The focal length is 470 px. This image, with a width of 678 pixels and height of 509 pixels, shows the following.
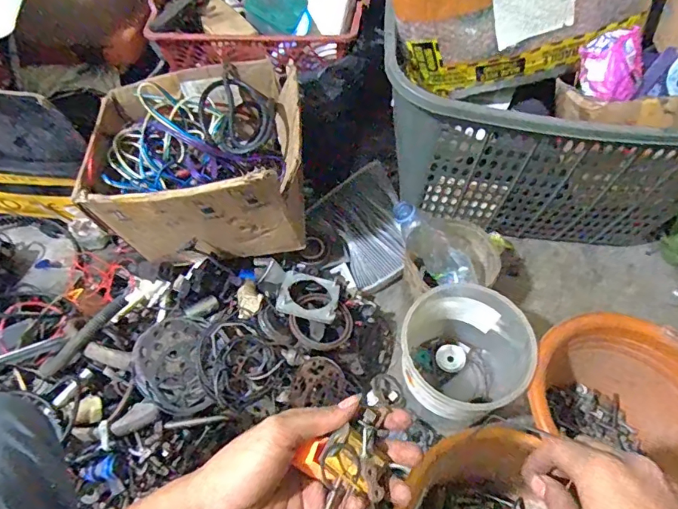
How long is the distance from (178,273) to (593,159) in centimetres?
64.2

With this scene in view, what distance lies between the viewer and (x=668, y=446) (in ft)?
2.121

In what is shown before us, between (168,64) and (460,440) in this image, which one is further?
(168,64)

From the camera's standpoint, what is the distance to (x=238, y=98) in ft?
2.435

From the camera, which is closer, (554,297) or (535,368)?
(535,368)

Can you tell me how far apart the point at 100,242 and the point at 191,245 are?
0.856ft

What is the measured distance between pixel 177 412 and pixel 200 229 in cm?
25.6

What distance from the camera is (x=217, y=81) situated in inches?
28.53

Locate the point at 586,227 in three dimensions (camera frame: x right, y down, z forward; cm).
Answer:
(42.5, -4.6, 80.7)

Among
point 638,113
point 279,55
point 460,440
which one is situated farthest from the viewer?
point 279,55

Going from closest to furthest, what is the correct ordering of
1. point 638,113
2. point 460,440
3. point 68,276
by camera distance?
point 460,440 → point 638,113 → point 68,276

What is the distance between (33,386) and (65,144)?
34.9 centimetres

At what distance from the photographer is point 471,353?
0.743 metres

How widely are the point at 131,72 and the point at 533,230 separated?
0.772 meters

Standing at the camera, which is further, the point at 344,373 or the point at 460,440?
the point at 344,373

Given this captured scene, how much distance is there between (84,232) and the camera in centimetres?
85.4

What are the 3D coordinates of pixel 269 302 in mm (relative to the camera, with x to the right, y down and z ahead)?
(-101, 70, 684)

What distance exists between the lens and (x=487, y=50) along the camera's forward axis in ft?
2.129

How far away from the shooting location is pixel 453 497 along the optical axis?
1.973 ft

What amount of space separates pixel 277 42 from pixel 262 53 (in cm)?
2.9

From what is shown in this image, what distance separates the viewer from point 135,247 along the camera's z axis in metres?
0.746

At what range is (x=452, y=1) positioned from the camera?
0.601 m

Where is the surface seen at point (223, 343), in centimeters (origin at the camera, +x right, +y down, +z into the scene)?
(-16.0, 12.4, 65.2)
